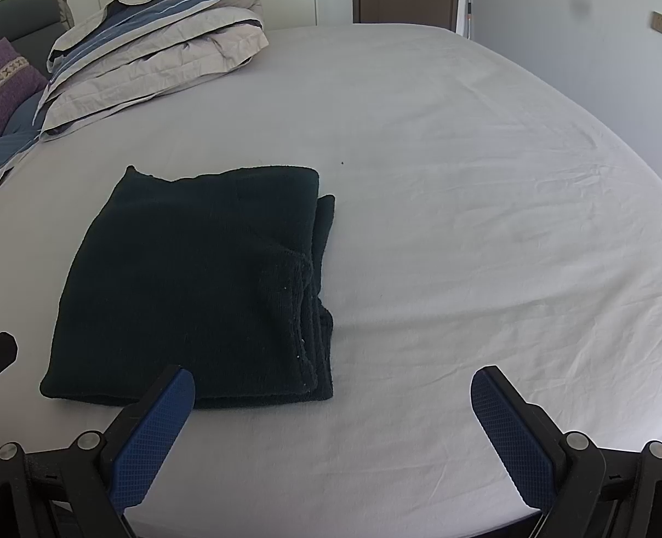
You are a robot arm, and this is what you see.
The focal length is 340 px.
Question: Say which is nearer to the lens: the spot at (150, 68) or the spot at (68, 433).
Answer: spot at (68, 433)

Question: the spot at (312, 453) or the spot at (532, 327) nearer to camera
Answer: spot at (312, 453)

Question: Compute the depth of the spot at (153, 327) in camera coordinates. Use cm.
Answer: 20.3

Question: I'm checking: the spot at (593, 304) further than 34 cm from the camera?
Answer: No.

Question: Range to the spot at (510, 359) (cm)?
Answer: 20.4

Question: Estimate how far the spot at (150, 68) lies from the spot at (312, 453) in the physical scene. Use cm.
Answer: 97.1

